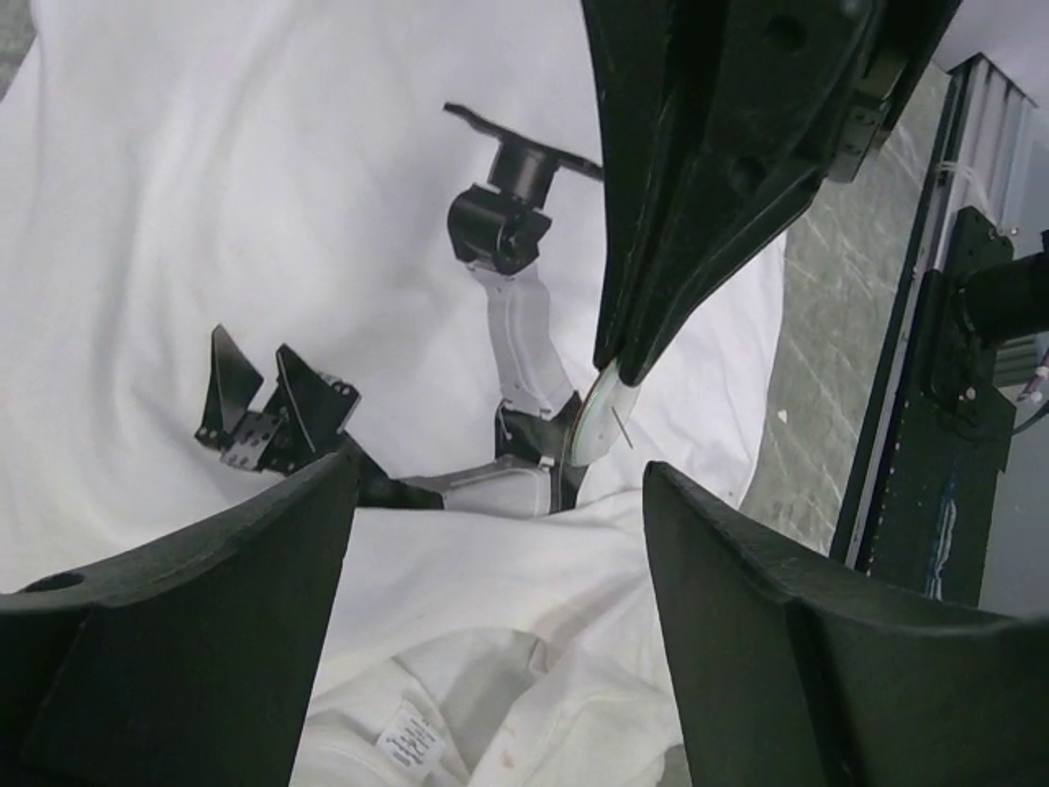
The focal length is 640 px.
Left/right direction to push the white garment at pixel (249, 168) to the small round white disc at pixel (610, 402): right.
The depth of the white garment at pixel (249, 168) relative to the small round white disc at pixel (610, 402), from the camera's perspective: farther.
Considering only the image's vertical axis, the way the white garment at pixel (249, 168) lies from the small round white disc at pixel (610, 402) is up.
